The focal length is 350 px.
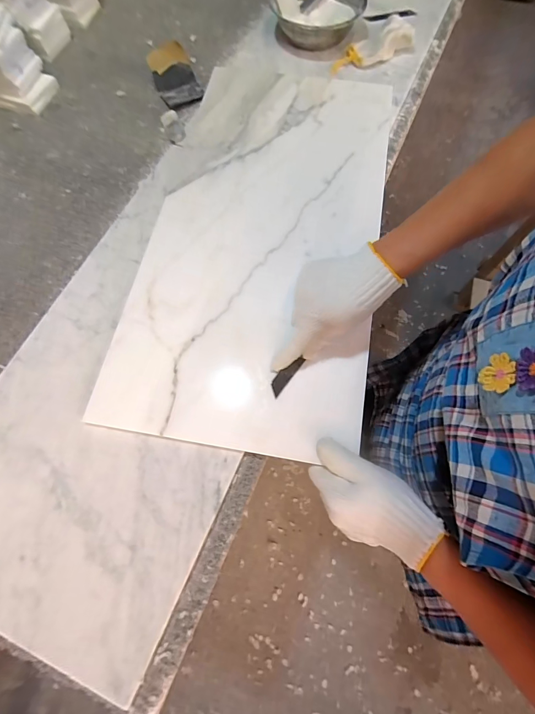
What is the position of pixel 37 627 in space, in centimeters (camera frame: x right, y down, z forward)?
(-21.7, 25.4, 35.2)

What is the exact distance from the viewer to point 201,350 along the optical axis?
1.362 ft

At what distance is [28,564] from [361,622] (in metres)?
0.988

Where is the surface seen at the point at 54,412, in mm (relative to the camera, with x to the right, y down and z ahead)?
(-244, 62, 415)

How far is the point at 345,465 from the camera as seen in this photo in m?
0.345

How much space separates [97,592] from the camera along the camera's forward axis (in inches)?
13.99

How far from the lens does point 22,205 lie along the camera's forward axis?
53.5 centimetres

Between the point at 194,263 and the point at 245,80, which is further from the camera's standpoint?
the point at 245,80

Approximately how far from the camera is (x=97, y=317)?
45.0 centimetres

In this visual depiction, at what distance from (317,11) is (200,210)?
1.806 feet

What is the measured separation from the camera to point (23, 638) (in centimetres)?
35.2

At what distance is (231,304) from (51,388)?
0.767 feet

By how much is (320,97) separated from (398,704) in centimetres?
143.6

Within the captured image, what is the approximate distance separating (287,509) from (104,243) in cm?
94.0

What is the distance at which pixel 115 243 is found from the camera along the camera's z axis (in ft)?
1.599

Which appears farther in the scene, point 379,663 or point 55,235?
point 379,663

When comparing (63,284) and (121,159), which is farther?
(121,159)

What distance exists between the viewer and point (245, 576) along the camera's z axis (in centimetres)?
106.8

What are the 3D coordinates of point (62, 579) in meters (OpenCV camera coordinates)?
(-0.200, 0.216, 0.361)

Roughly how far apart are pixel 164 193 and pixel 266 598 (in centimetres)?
109.7

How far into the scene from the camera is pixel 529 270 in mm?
207

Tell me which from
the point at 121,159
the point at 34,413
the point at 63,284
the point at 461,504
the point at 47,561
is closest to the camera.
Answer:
the point at 461,504

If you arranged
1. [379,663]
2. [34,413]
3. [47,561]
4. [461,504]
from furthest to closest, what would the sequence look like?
[379,663] → [34,413] → [47,561] → [461,504]
